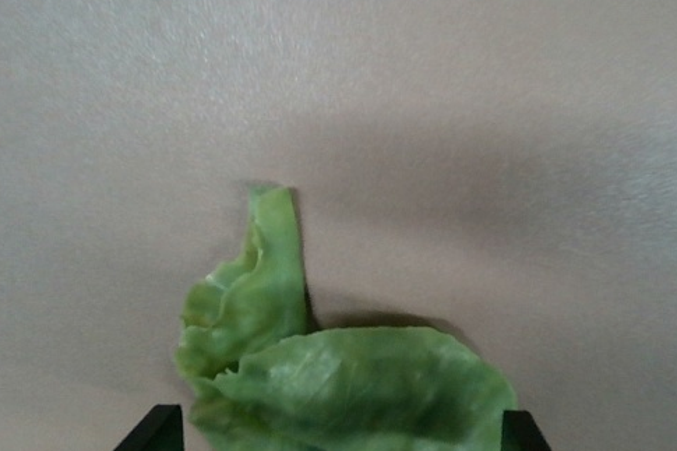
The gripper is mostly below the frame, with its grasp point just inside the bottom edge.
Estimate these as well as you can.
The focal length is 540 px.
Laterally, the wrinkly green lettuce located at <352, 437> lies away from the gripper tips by 0.003 m to the right.
